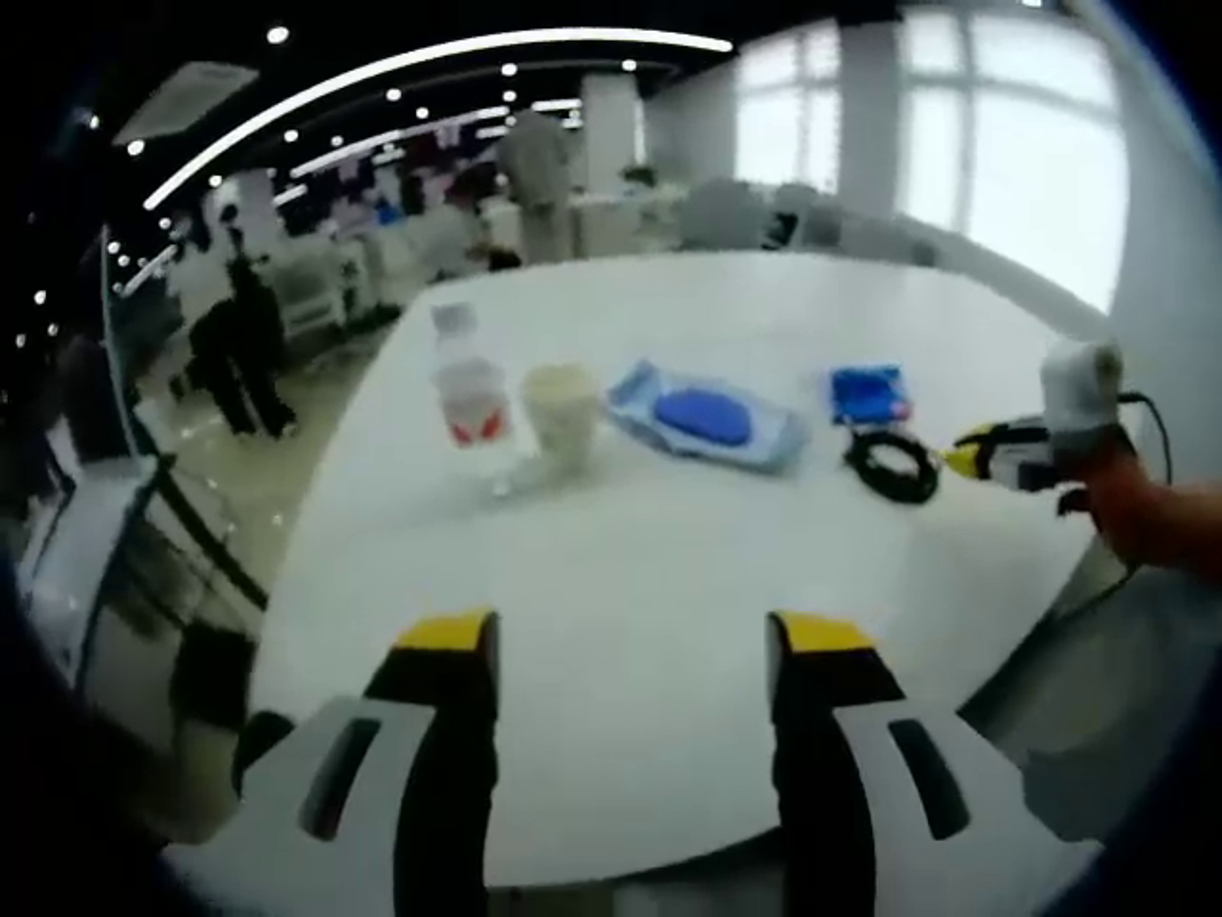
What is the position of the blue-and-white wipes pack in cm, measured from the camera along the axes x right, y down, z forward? (6.7, -3.6, 41.7)
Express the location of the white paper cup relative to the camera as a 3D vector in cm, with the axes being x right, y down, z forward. (-5.1, -4.3, 32.5)
